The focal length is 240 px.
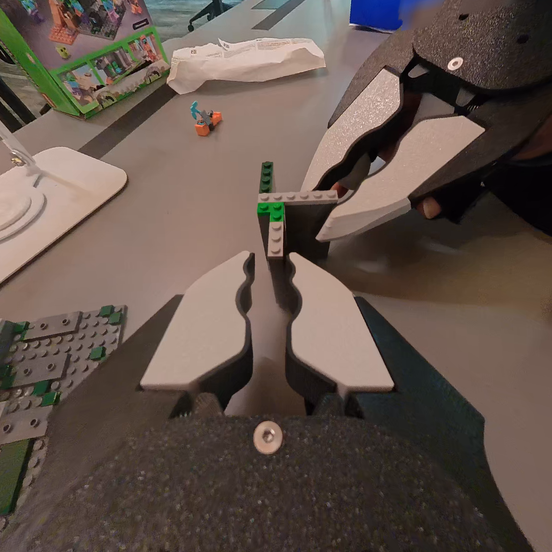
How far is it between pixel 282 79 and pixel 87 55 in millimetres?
283

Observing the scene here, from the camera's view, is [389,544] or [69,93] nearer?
[389,544]

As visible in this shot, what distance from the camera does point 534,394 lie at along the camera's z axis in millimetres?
141

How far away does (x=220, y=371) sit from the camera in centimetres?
6.6

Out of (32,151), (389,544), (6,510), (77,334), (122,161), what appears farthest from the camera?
(32,151)

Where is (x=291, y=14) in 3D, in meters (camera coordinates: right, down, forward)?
(0.038, -0.662, 0.595)

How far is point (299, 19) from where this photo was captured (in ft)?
1.855

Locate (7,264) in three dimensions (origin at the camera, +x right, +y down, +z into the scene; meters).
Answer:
(-0.245, -0.010, 0.214)

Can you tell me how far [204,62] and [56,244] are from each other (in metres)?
0.324

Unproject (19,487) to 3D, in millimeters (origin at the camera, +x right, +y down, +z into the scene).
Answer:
(-141, 116, 131)

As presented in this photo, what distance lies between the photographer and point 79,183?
27.1 cm

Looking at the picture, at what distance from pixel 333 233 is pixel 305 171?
141 millimetres

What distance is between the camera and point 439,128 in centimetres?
11.9

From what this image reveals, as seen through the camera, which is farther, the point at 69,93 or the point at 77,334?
the point at 69,93

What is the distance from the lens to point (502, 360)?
151 millimetres

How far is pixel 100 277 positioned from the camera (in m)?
0.206

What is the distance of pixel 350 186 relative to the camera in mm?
188

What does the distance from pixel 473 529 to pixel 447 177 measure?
12.6 cm

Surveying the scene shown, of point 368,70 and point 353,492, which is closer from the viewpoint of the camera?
point 353,492

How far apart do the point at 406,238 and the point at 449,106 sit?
0.096m

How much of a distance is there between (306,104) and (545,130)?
0.281 metres

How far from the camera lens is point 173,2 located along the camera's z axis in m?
3.561

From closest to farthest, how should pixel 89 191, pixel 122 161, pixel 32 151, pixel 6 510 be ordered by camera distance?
pixel 6 510 < pixel 89 191 < pixel 122 161 < pixel 32 151
